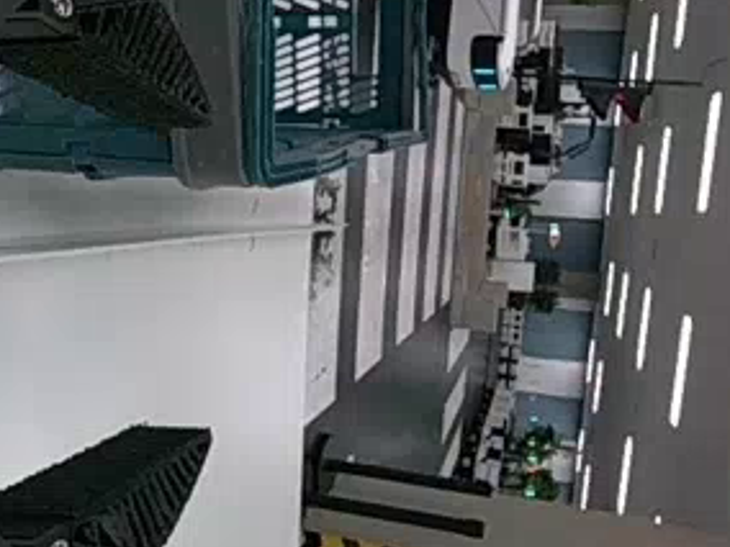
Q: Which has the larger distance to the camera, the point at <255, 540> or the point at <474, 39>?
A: the point at <474, 39>
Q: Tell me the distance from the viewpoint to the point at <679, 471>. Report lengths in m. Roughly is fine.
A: about 5.5 m
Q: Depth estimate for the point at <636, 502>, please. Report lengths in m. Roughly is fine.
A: about 7.1 m
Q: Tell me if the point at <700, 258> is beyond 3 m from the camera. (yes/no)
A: yes
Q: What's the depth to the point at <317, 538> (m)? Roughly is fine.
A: about 2.6 m
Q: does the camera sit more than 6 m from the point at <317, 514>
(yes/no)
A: no
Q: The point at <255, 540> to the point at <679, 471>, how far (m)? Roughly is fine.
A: about 6.2 m
